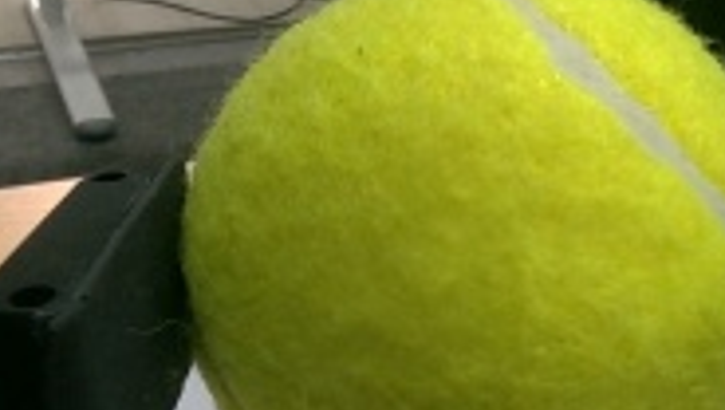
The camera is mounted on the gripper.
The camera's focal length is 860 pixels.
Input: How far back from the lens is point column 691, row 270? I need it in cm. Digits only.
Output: 6.4
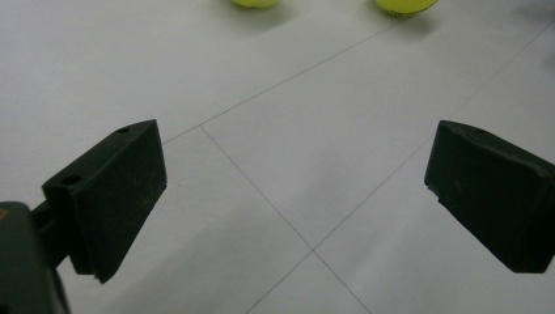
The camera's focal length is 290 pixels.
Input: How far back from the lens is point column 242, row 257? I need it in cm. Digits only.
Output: 12.3
